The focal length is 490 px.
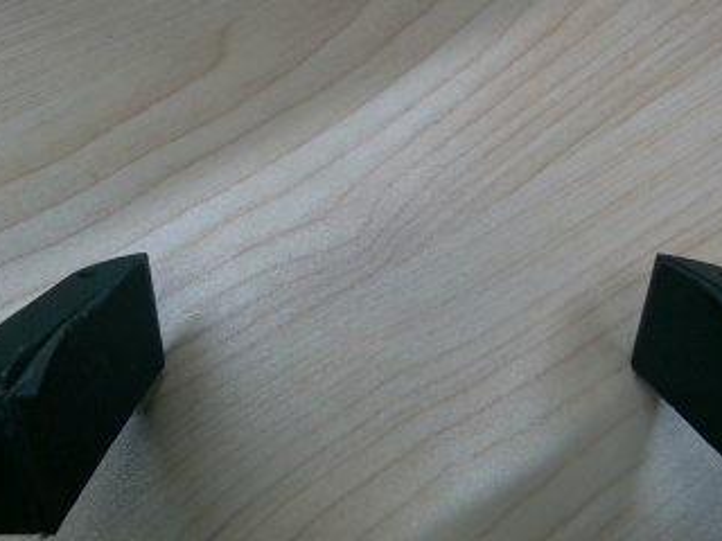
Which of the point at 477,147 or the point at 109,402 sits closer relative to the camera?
the point at 109,402

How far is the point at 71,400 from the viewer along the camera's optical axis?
66 mm

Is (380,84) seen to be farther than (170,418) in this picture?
Yes

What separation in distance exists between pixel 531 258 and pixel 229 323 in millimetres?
74

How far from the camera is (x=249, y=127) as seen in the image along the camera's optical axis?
0.445 feet

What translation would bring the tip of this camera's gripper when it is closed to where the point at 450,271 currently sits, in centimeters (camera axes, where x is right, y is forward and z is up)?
(1.3, 0.5, 0.7)

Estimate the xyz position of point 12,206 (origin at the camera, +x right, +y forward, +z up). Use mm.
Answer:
(-90, 124, 17)

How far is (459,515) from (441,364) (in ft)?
0.100

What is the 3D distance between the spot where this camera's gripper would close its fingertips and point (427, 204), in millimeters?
29

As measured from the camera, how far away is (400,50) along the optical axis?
5.86 inches

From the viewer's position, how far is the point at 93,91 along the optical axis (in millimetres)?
140

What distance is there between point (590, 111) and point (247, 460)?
0.129 metres

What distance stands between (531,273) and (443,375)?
0.034 meters

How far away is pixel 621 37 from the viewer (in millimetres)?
153

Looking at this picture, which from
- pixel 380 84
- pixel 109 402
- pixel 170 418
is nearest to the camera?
pixel 109 402

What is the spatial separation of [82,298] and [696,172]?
0.148 m

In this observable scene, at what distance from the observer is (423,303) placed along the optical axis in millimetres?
115

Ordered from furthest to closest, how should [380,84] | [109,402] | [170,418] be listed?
1. [380,84]
2. [170,418]
3. [109,402]

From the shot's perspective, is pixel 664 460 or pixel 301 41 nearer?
pixel 664 460

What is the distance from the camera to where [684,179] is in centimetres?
13.1

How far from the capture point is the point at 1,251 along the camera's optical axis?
0.389 feet

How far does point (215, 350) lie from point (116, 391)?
3.3 cm

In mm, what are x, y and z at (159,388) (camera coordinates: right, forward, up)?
(-44, 106, -26)

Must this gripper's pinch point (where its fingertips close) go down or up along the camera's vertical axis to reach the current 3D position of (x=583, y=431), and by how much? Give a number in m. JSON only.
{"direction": "down", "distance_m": 0.027}

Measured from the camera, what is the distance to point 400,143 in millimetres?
134

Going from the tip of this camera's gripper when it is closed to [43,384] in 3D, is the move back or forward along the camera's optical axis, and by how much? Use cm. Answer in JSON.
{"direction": "back", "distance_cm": 5.3}

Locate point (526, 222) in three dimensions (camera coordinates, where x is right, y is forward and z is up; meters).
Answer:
(0.042, 0.125, 0.012)
